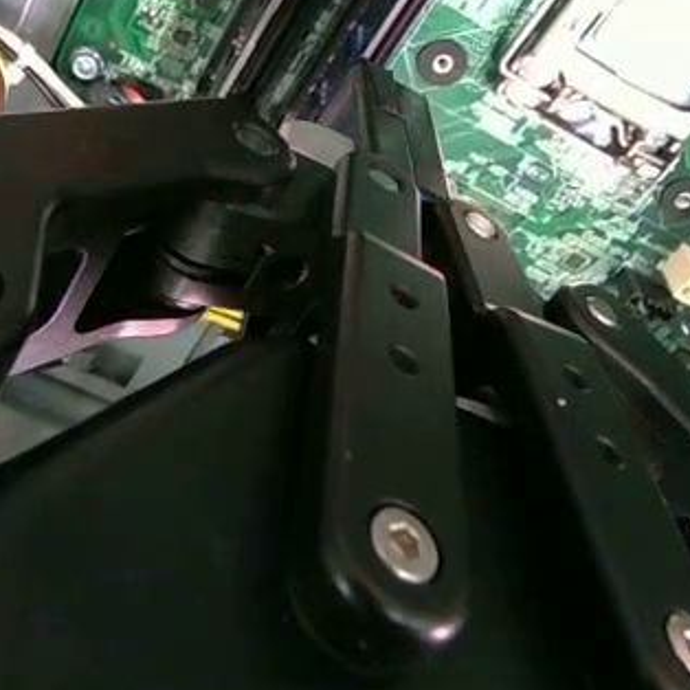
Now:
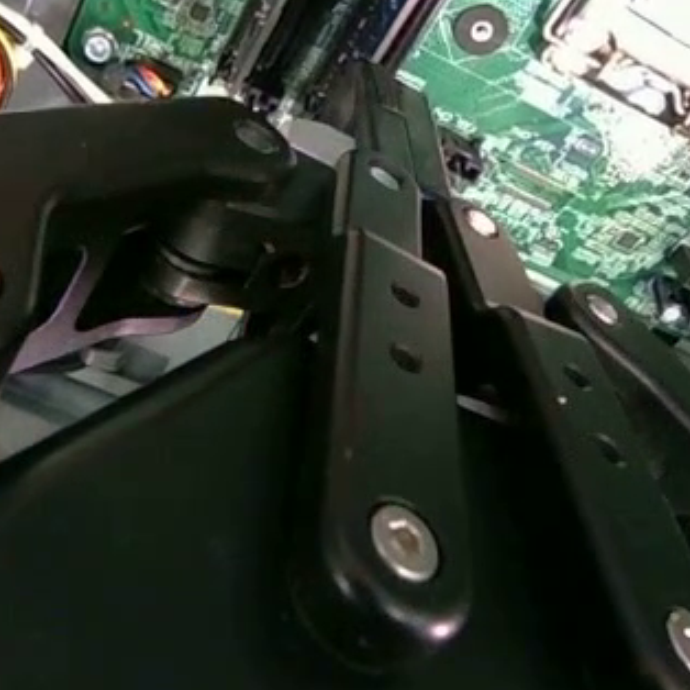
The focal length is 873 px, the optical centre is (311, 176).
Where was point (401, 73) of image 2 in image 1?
hidden
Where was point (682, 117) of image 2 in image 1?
[625, 149]
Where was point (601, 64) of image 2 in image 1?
[551, 98]
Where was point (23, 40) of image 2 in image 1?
[15, 58]
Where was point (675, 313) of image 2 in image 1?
hidden
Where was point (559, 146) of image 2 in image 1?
[512, 171]
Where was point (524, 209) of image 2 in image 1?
hidden
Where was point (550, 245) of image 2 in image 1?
hidden
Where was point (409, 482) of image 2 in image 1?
on the gripper
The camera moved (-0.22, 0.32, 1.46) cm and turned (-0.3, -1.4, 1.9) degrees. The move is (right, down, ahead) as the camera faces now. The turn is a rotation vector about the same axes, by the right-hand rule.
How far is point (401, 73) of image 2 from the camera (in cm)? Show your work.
In image 1: hidden, so can't triangulate
Estimated depth ≈ 19.9 cm
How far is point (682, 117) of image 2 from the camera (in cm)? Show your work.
In image 1: (625, 149)
Lens distortion: small
Corrected for the turn = (625, 149) rotated by (0.3, 1.4, -1.9) degrees = (648, 133)
Shift in x = 648 - 682 = -34 px
Pixels from centre = 648 - 311 = 337 px
Depth = (focal length · move right - pixels from centre · move ahead) / shift = (873 · (-0.22) - 337 · 1.46) / (-34) = (-192.06 - 492.02) / (-34) = -684.08 / (-34) = 20.1 cm
